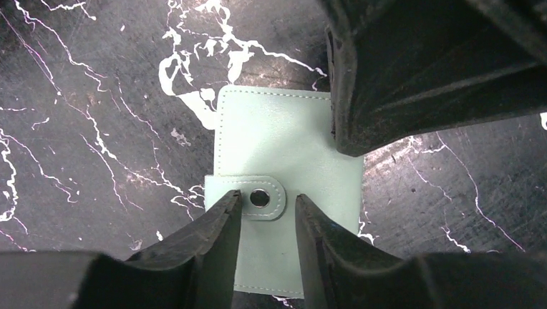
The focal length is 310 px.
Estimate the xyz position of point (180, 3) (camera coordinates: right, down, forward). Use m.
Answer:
(-0.050, -0.081, 0.166)

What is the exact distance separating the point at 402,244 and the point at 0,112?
9.75 inches

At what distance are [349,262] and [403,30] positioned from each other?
2.16 inches

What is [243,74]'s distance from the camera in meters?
0.167

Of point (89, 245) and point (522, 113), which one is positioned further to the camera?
point (89, 245)

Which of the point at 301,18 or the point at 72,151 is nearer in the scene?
the point at 301,18

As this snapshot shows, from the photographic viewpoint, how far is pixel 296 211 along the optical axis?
0.131 m

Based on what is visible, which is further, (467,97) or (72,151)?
(72,151)

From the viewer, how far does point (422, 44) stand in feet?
0.257

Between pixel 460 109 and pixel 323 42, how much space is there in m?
0.085

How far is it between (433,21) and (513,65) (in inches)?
0.80

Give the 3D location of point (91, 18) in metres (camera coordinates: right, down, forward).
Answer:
(-0.101, -0.075, 0.171)

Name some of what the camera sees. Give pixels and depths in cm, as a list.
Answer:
- card holder (274, 139): 14.7 cm

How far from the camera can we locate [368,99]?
0.097m

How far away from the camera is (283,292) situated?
0.517 ft

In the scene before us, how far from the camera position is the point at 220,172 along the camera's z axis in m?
0.153

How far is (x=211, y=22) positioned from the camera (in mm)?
166

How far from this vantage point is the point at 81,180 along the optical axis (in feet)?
0.603
